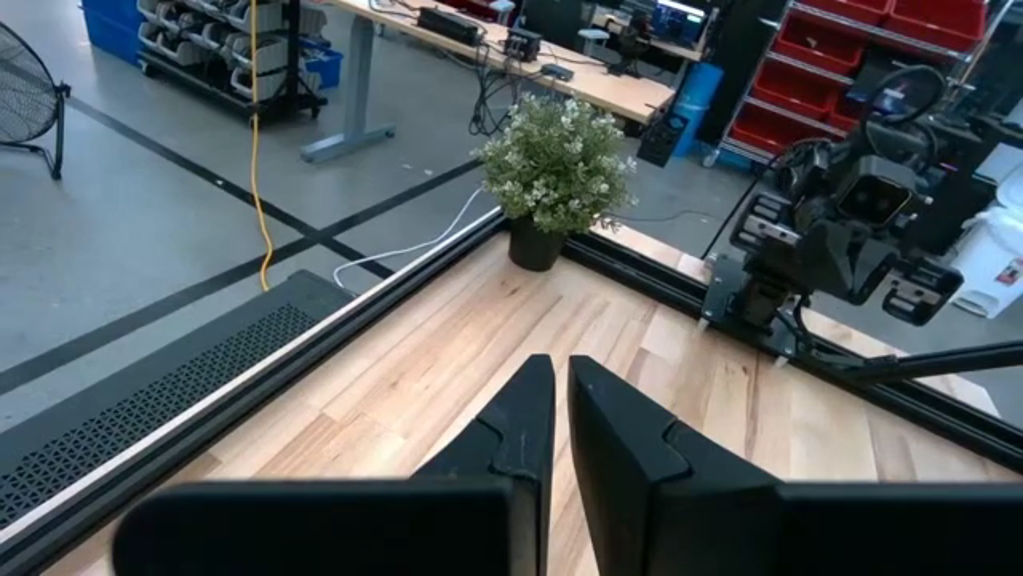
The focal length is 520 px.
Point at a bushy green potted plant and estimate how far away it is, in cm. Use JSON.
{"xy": [555, 168], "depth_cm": 58.8}
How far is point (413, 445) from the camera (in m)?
0.430
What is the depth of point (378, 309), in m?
0.535
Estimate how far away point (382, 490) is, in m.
0.036
